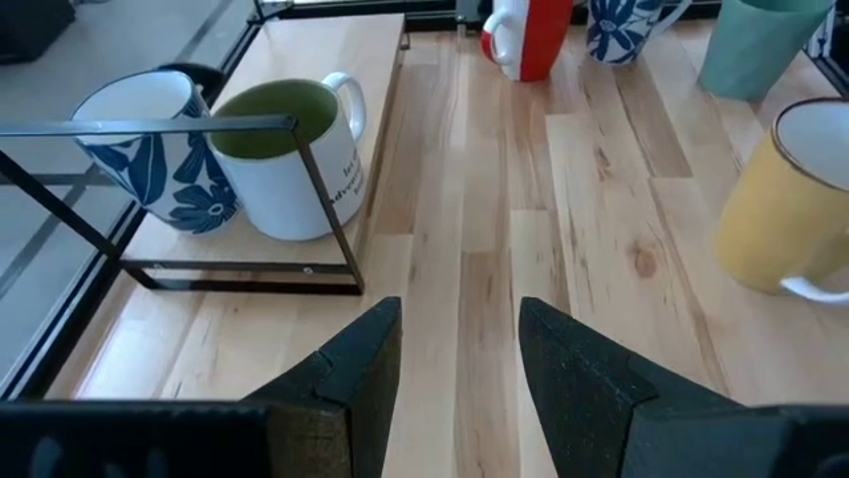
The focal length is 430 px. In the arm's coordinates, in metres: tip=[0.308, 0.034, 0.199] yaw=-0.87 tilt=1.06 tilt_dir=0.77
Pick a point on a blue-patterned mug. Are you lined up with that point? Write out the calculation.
Blue-patterned mug: pixel (163, 167)
Where the gripper would land if it went straight down: below the image
Offset right in the image ~ -0.196 m
Offset up in the image ~ 0.166 m
Image right, in the arm's axes = (cos(yaw), sin(yaw)) = (cos(-0.87), sin(-0.87)) = (0.645, -0.764)
Image up, in the arm's axes = (-sin(yaw), cos(yaw)) = (0.764, 0.645)
Move = offset right * image right + offset up * image up = -0.196 * (0.645, -0.764) + 0.166 * (0.764, 0.645) = (0.000, 0.257) m
Target = tip + move = (0.308, 0.034) + (0.000, 0.257) = (0.308, 0.291) m
Length of the move = sqrt(0.000**2 + 0.257**2) = 0.257 m
Lined up (within 0.02 m)? 0.257 >= 0.02, so no
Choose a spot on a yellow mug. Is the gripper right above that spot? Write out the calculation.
Yellow mug: pixel (783, 233)
Where the gripper would land if it went straight down: below the image
Offset right in the image ~ 0.212 m
Offset up in the image ~ 0.134 m
Image right, in the arm's axes = (cos(yaw), sin(yaw)) = (cos(-0.87), sin(-0.87)) = (0.645, -0.764)
Image up, in the arm's axes = (-sin(yaw), cos(yaw)) = (0.764, 0.645)
Move = offset right * image right + offset up * image up = 0.212 * (0.645, -0.764) + 0.134 * (0.764, 0.645) = (0.239, -0.076) m
Target = tip + move = (0.308, 0.034) + (0.239, -0.076) = (0.547, -0.042) m
Length of the move = sqrt(0.239**2 + (-0.076)**2) = 0.251 m
Lined up (within 0.02 m)? 0.251 >= 0.02, so no
